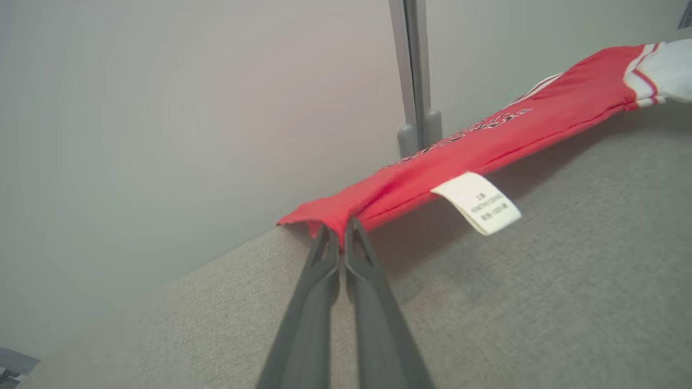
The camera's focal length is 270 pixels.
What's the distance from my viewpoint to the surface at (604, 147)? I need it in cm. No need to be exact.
22 centimetres

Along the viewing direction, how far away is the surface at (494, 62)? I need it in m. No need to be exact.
0.57 metres

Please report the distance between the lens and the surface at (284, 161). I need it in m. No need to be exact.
0.49 metres

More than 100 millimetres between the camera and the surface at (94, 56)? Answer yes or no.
yes

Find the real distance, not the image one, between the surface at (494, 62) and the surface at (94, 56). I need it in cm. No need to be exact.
69 centimetres

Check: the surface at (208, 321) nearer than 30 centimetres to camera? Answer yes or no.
yes

